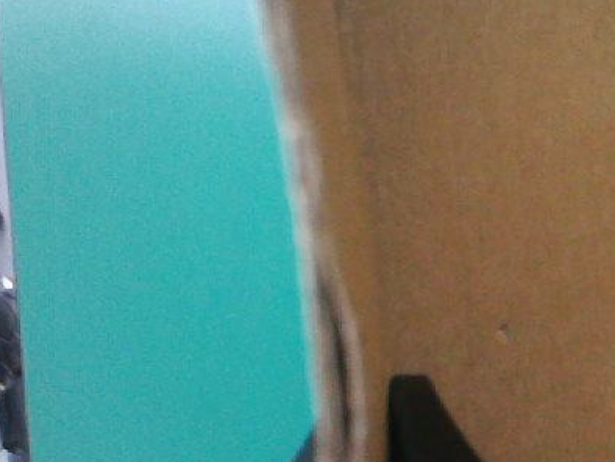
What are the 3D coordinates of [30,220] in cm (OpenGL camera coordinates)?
(-18.4, 0.7, -53.9)

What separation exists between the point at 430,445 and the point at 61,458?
55.9cm

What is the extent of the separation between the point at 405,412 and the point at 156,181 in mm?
367

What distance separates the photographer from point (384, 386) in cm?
11.2

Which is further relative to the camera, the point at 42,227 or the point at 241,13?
the point at 42,227

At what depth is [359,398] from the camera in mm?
106

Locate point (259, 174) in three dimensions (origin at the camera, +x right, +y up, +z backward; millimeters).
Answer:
(-24, 29, -400)

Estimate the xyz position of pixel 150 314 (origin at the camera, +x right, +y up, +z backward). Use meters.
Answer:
(-0.095, -0.051, -0.484)

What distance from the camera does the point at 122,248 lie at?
0.485 meters

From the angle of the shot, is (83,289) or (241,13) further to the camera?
(83,289)

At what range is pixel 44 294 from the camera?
55.0 cm

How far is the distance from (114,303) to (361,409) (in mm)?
422

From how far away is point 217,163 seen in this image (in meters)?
0.416

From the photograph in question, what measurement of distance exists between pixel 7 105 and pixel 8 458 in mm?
1692

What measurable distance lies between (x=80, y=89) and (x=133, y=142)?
4.8 centimetres

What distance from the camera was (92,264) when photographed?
0.507 metres

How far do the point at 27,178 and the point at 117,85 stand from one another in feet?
0.397

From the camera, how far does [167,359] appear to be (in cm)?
48.7

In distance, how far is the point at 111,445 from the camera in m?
0.552

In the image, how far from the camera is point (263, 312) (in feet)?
1.396
